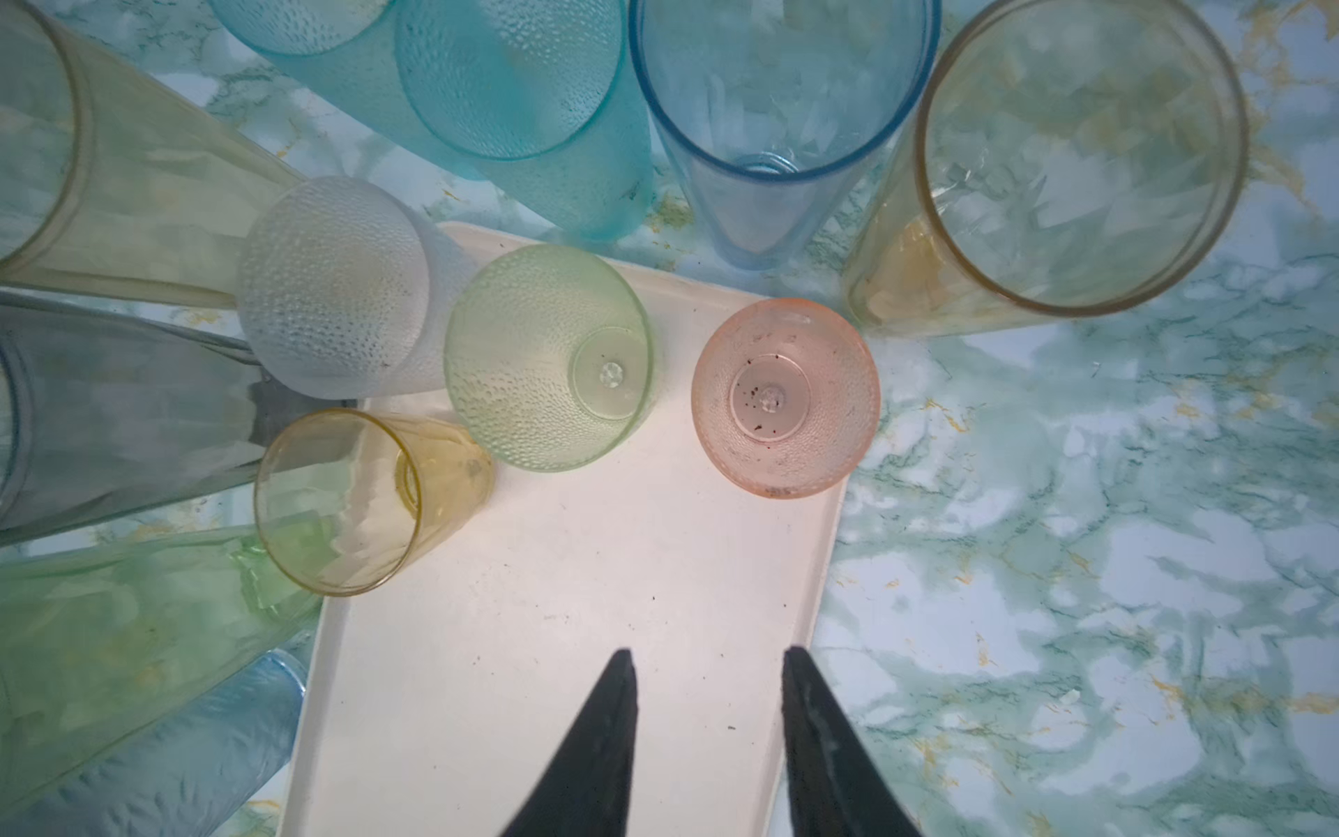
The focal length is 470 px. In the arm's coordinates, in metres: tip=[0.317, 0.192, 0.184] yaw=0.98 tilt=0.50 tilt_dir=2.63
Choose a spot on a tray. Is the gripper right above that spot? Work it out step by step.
Tray: pixel (616, 553)
Spot straight below the gripper: (714, 510)
Offset right in the image ≈ -0.057 m
Offset up in the image ≈ -0.023 m
Image right, in the arm's axes = (cos(yaw), sin(yaw)) = (cos(0.98), sin(0.98)) = (0.557, 0.830)
Image up, in the arm's axes = (-sin(yaw), cos(yaw)) = (-0.830, 0.557)
Move = offset right × image right + offset up × image up = -0.057 × (0.557, 0.830) + (-0.023) × (-0.830, 0.557) = (-0.013, -0.060) m
New position = tip + move = (0.317, 0.192) + (-0.013, -0.060) = (0.304, 0.132) m
Distance to move = √((-0.013)² + (-0.060)²) = 0.061 m
Lined up (within 0.02 m)? 0.061 ≥ 0.02, so no
